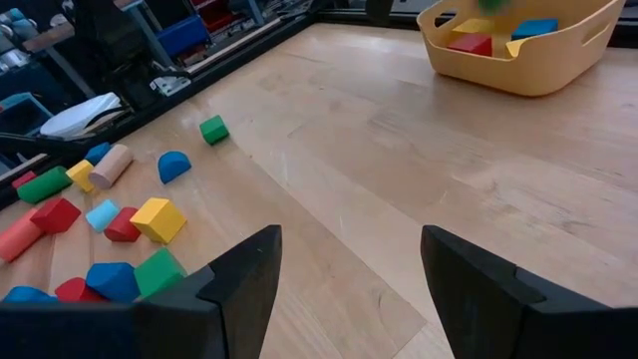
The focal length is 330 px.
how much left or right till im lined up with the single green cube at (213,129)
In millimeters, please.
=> 145 millimeters to the left
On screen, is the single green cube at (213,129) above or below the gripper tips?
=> above
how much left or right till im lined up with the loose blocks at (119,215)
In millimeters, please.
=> 216 millimeters to the left
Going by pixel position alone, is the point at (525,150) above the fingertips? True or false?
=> true
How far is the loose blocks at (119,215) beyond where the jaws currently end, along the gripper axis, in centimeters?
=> roughly 19.9 centimeters
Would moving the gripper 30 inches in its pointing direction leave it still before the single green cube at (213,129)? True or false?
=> false
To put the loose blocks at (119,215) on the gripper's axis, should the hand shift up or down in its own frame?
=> down
